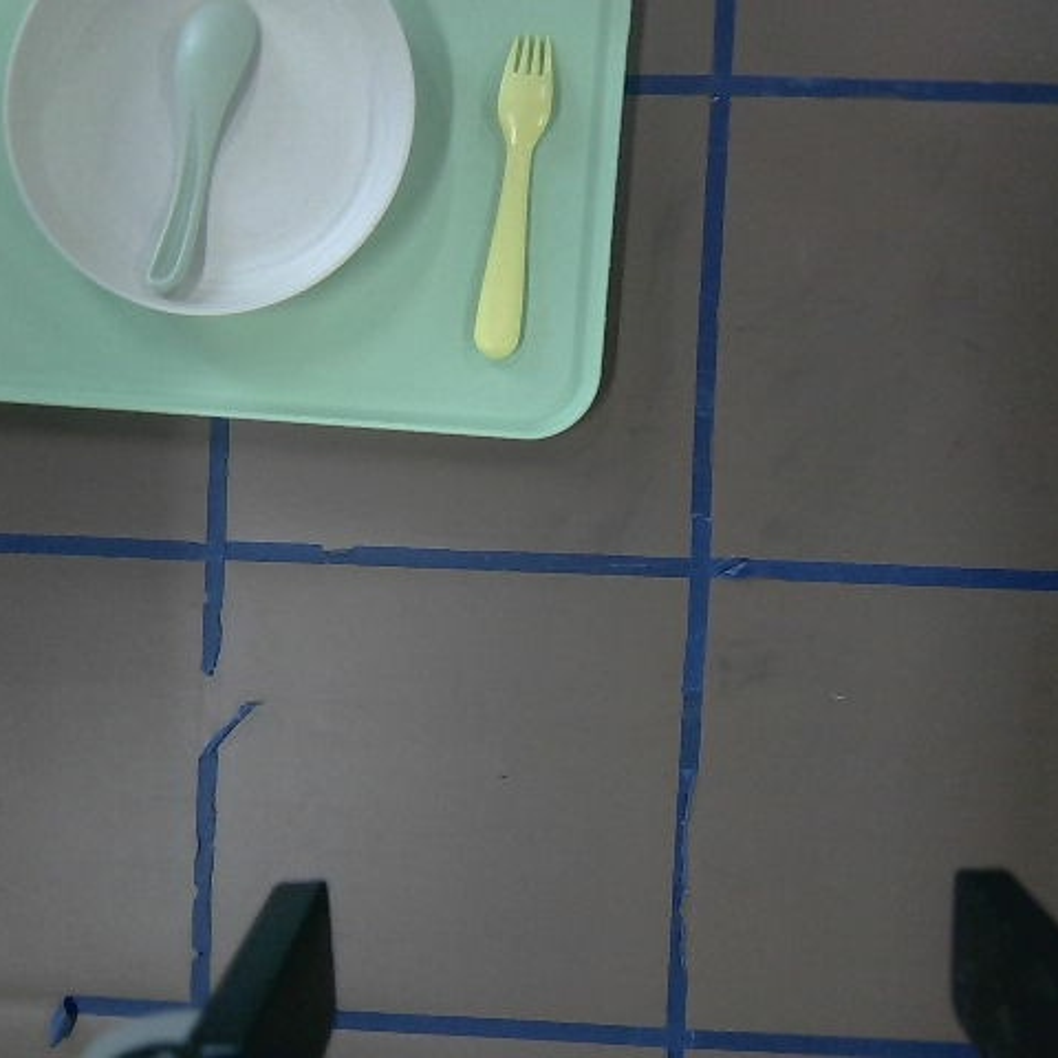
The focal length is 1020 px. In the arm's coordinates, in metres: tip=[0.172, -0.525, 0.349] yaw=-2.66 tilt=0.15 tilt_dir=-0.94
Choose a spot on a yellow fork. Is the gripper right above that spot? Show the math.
Yellow fork: pixel (527, 82)
Where the gripper would land: (607, 675)
Offset right in the image ≈ -0.032 m
Offset up in the image ≈ 0.291 m
Image right, in the arm's axes = (cos(yaw), sin(yaw)) = (cos(-2.66), sin(-2.66)) = (-0.886, -0.463)
Image up, in the arm's axes = (-sin(yaw), cos(yaw)) = (0.463, -0.886)
Move = offset right · image right + offset up · image up = -0.032 · (-0.886, -0.463) + 0.291 · (0.463, -0.886) = (0.163, -0.243) m
Goal = tip + move = (0.172, -0.525) + (0.163, -0.243) = (0.335, -0.768) m
Length of the move = √(0.163² + (-0.243)²) = 0.293 m
Lined up (within 0.02 m)? 0.293 ≥ 0.02, so no
